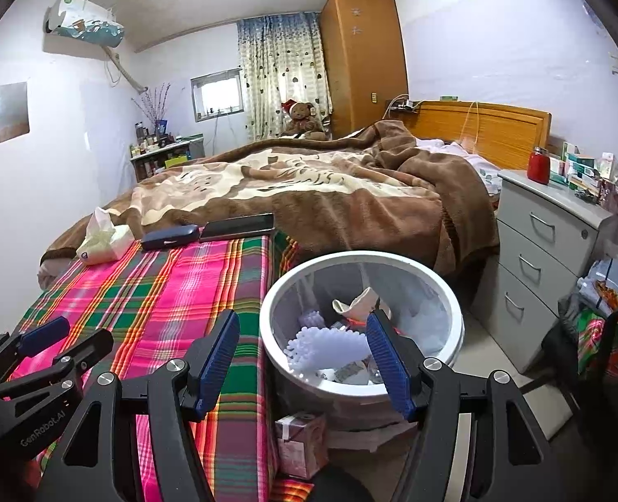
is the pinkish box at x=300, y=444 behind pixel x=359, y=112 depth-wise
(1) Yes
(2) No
(2) No
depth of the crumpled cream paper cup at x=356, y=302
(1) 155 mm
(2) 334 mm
(2) 334 mm
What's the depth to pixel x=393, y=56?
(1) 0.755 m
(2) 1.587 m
(2) 1.587 m
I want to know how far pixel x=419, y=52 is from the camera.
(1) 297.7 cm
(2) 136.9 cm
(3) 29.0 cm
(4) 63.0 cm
(2) 136.9 cm
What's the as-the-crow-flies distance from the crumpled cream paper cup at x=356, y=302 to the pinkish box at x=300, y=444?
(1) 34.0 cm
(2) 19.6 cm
(2) 19.6 cm
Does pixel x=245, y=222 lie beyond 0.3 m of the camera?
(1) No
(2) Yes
(2) Yes
